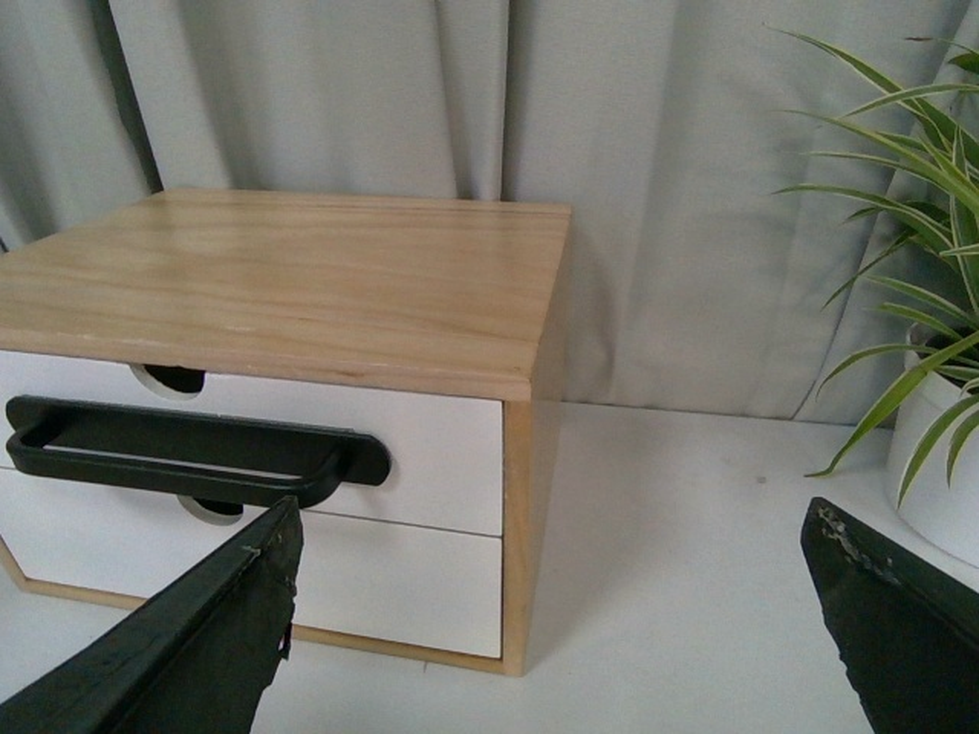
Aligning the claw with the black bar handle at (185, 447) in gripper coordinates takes 15.5 centimeters left and 10.6 centimeters down.
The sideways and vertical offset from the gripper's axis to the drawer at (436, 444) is 3.3 centimeters left and 9.6 centimeters down.
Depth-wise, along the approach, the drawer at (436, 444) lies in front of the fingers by 14.7 centimeters.
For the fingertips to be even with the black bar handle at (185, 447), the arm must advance 15.8 centimeters.
